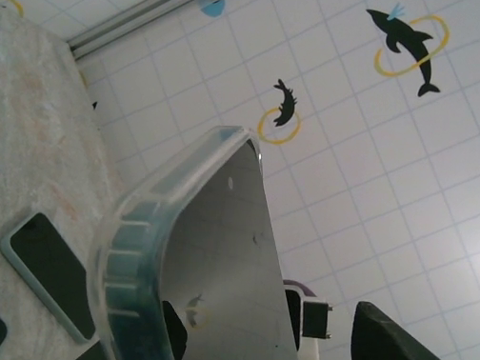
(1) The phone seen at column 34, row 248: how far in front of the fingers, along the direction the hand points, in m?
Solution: Still 0.248 meters.
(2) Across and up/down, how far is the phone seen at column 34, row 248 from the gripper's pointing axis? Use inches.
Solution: Move the gripper 9.0 inches to the left and 6.1 inches down.
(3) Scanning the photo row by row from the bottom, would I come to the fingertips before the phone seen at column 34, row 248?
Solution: Yes.
